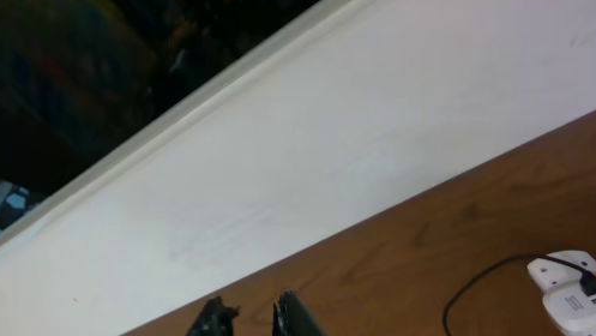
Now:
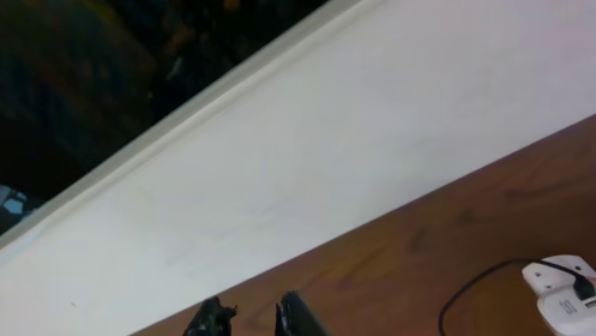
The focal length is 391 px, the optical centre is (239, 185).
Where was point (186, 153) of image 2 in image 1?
[187, 148]
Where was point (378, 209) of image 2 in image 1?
[381, 204]
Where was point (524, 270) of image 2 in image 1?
[529, 266]
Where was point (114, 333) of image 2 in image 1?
[117, 328]
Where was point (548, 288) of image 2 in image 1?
[554, 284]
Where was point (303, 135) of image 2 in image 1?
[306, 129]
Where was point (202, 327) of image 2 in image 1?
on the gripper
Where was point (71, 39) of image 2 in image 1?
[72, 33]
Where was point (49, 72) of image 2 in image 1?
[51, 67]
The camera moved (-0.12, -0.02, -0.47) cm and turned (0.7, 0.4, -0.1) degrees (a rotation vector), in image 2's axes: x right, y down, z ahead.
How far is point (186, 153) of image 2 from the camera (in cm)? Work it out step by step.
Match in image 1: (187, 148)
Lens distortion: small
Corrected for the turn = (187, 148) rotated by (-0.7, -0.4, 0.1) degrees = (184, 153)
Shift in x = 184 - 186 = -2 px, too small to triangulate
Estimated depth: about 62.9 cm
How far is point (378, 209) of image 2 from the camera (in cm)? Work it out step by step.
Match in image 1: (381, 204)
Lens distortion: small
Corrected for the turn = (381, 204) rotated by (-0.7, -0.4, 0.1) degrees = (378, 209)
Shift in x = 378 - 378 = 0 px, too small to triangulate
Estimated depth: about 71.7 cm
